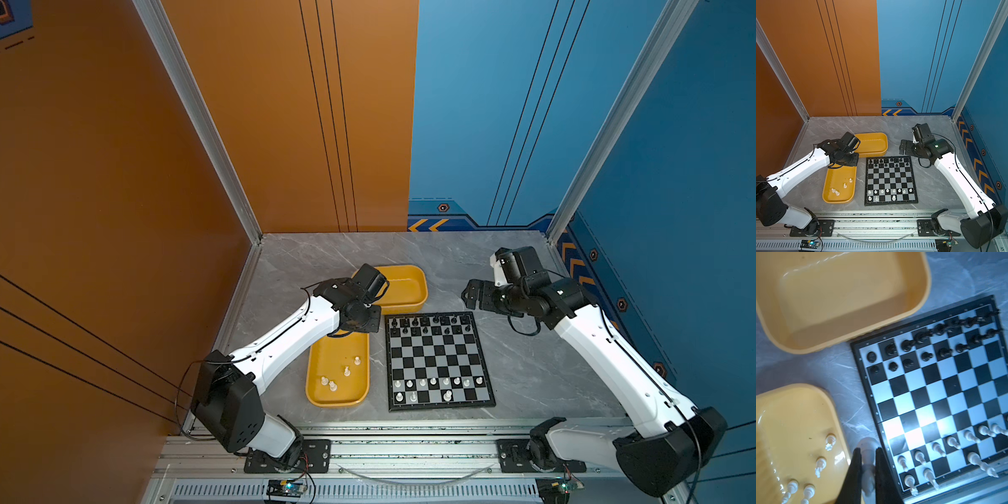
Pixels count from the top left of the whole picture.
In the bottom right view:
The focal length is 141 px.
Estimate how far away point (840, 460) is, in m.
0.265
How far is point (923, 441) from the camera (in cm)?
26.1
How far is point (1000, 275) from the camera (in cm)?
28.0
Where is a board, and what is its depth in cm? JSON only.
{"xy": [944, 386], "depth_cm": 26.1}
